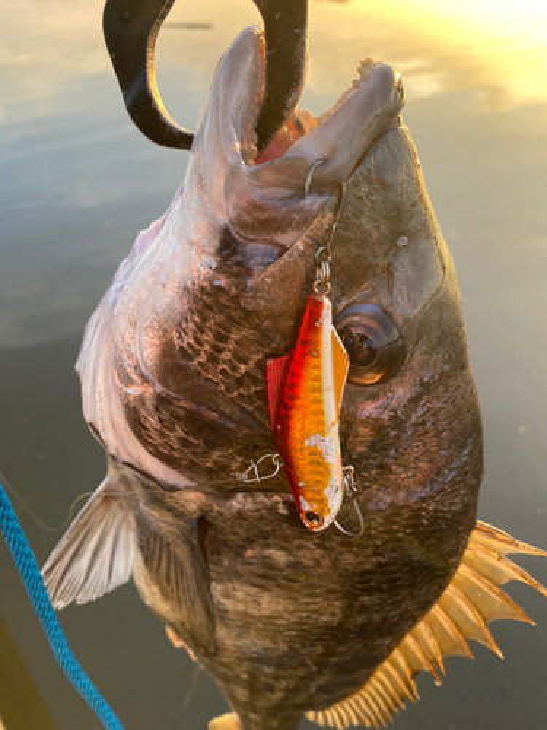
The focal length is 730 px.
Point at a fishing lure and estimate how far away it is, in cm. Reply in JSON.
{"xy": [314, 405], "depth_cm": 17.8}
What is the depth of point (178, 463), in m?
0.22
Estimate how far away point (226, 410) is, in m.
0.20
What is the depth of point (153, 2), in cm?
17.8
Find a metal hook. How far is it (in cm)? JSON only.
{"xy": [327, 247], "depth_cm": 17.4}
